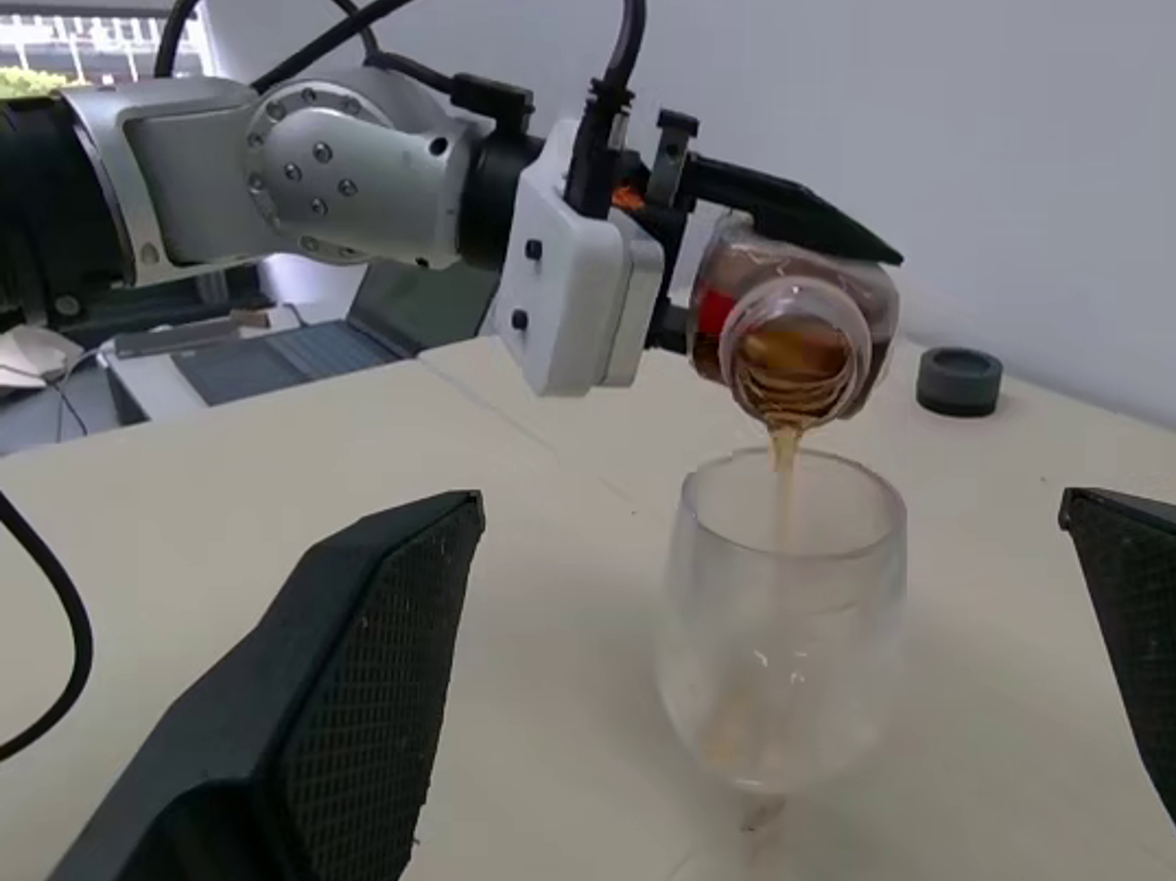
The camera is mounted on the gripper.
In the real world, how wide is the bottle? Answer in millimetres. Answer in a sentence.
The estimated width of the bottle is 55 mm.
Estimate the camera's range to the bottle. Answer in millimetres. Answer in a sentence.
In this image, the depth of the bottle is roughly 221 mm.
